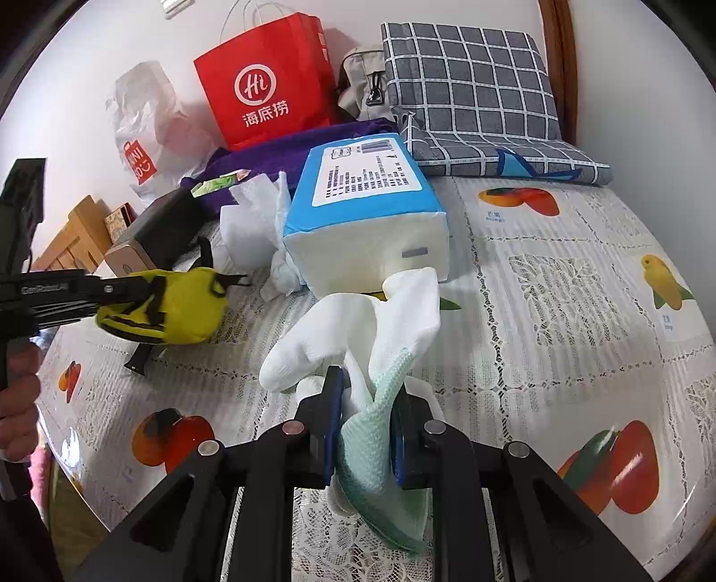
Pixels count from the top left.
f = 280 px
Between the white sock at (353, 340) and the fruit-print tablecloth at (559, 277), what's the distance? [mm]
Somewhere around 146 millimeters.
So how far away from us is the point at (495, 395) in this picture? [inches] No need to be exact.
Approximately 5 inches.
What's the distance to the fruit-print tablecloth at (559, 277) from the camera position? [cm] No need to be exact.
The camera is 15 centimeters from the fruit-print tablecloth at (559, 277).
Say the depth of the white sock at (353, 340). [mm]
The depth is 123 millimeters.
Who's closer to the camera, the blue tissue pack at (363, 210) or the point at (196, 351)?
The blue tissue pack at (363, 210) is nearer.
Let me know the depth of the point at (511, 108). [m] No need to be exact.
Its depth is about 0.29 meters.
